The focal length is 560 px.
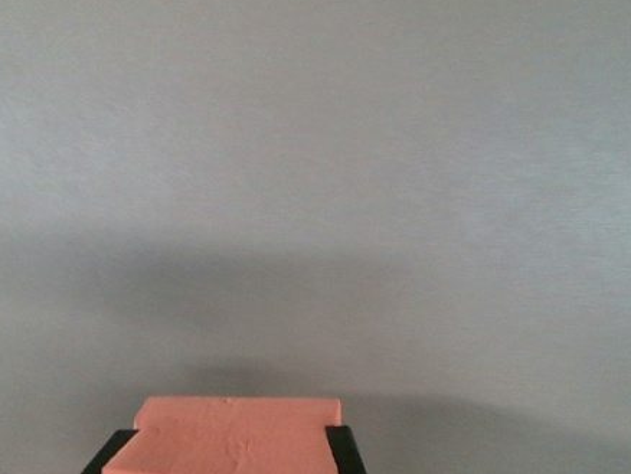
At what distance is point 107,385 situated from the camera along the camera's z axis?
0.849 feet

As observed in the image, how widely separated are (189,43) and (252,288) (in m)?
0.12

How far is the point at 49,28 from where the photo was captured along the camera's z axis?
10.44 inches

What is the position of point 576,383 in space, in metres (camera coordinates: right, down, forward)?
(0.104, 0.059, 0.229)

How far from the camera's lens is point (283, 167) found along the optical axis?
0.25 m

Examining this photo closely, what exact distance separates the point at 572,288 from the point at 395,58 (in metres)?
0.12

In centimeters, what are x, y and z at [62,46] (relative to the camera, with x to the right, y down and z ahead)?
(-12.4, -9.3, 26.4)

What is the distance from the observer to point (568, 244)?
230 millimetres

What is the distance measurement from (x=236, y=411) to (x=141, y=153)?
0.15 metres

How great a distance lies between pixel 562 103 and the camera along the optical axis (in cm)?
23.1

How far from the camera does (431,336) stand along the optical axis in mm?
238

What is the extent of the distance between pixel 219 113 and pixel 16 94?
4.26 inches

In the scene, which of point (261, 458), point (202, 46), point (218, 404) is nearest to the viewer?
point (261, 458)

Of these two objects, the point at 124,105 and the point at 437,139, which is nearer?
the point at 437,139

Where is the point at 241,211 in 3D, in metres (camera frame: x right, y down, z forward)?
(-0.034, -0.012, 0.250)

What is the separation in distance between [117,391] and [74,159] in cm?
11.4

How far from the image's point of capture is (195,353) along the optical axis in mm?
253

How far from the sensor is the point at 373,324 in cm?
24.1

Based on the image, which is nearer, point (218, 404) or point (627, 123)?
point (218, 404)

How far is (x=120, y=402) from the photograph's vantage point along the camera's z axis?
0.26 metres

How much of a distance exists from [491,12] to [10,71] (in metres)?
0.23

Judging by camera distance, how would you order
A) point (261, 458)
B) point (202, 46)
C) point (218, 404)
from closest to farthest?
point (261, 458), point (218, 404), point (202, 46)

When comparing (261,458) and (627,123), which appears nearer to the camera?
(261,458)
